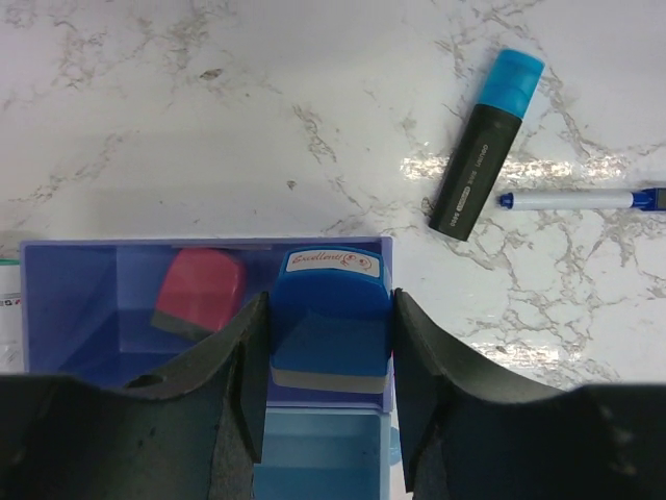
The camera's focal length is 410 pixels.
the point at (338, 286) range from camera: 131 millimeters
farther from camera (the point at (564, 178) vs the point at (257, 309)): The point at (564, 178)
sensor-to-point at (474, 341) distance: 247 millimeters
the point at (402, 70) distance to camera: 236 millimeters
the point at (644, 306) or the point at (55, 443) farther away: The point at (644, 306)
